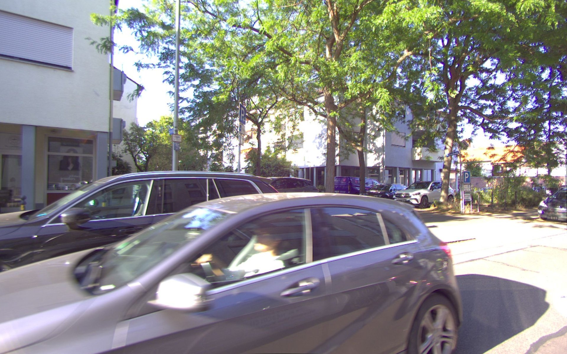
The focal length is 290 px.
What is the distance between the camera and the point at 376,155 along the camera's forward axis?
26.8 metres

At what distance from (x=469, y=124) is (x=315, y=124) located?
13231mm

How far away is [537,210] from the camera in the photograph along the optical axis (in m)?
13.3

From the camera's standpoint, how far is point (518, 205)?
17.5m

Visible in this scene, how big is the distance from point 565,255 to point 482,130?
1692 cm

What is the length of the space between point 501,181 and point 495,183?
398cm

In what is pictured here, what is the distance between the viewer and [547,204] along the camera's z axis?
13.1 metres

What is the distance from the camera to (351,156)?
27184 millimetres

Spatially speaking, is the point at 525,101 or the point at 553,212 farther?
the point at 525,101

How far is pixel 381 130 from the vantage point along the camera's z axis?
26539 mm

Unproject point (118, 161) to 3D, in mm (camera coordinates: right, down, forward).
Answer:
(-12531, -1251, 21855)

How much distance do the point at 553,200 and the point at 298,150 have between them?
21.1m

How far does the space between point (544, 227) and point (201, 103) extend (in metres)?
12.3

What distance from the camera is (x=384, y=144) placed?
26754mm

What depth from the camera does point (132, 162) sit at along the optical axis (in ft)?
86.8

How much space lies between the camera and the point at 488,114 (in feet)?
54.7

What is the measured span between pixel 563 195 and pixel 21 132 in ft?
69.4

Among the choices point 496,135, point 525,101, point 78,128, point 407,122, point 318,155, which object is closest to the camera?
point 78,128

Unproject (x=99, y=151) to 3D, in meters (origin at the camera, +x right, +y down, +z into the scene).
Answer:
(-6.48, -0.93, 10.09)

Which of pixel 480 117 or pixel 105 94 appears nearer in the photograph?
pixel 105 94

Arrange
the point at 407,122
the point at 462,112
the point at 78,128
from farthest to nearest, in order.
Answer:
the point at 407,122 → the point at 462,112 → the point at 78,128

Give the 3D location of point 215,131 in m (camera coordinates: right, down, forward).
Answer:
(-2.81, -1.86, 11.69)

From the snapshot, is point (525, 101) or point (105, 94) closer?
point (105, 94)
